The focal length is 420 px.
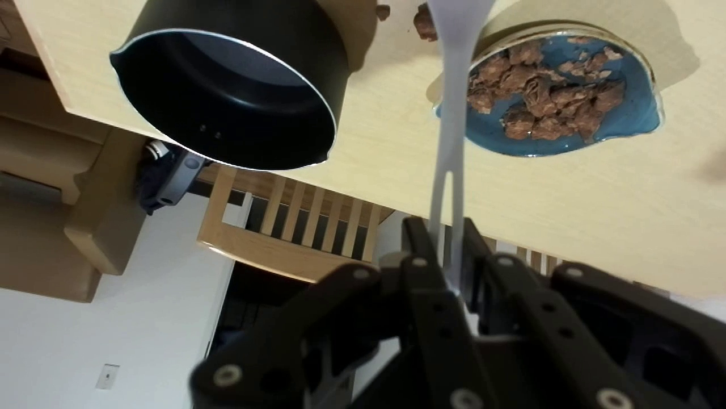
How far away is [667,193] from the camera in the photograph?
1.962ft

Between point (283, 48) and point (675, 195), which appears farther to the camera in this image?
point (675, 195)

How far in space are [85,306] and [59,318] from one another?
12.2 cm

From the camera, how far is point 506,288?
11.1 cm

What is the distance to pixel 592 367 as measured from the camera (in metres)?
0.076

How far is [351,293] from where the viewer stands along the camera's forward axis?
0.361ft

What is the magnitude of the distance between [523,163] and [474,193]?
11.0 cm

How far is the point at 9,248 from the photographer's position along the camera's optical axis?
6.169ft

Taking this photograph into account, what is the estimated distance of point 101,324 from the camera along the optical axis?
6.893 feet

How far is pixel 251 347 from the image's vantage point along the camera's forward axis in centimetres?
9.0

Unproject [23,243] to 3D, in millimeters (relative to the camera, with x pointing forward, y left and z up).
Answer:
(1889, 1551, -172)

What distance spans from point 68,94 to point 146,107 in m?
0.239

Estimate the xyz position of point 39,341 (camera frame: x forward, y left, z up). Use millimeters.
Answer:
(2018, 1580, -656)

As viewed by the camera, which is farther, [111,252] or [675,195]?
[111,252]

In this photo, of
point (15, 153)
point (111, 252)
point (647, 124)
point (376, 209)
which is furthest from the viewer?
point (111, 252)

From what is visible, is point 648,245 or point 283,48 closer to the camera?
point 283,48

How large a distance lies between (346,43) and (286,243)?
1.690 ft

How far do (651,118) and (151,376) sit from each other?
235.5 centimetres

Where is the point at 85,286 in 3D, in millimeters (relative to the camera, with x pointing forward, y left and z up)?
(2015, 1357, -389)

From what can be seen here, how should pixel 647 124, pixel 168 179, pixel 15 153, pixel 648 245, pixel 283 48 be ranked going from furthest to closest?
pixel 15 153 → pixel 648 245 → pixel 168 179 → pixel 647 124 → pixel 283 48

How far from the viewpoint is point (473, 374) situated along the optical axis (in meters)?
0.075

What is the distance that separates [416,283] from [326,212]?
81.0 cm

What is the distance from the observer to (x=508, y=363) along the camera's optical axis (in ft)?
0.291
